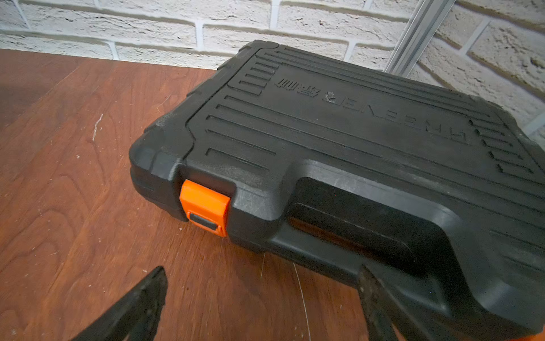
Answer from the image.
the black tool case at pixel (353, 141) fingertip range:
0.13 m.
